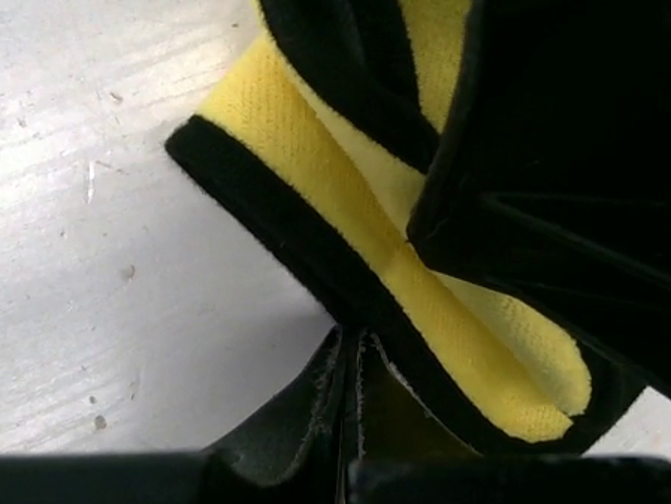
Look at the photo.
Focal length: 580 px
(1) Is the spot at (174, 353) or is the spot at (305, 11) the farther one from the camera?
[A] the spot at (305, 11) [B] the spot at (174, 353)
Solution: [B]
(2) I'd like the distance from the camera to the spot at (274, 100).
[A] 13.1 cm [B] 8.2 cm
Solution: [A]
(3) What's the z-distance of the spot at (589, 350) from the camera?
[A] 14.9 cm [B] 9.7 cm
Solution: [A]
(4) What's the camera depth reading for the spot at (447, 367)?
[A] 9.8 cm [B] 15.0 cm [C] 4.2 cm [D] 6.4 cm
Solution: [B]
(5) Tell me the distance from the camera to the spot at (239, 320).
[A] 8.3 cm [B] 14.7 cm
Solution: [B]
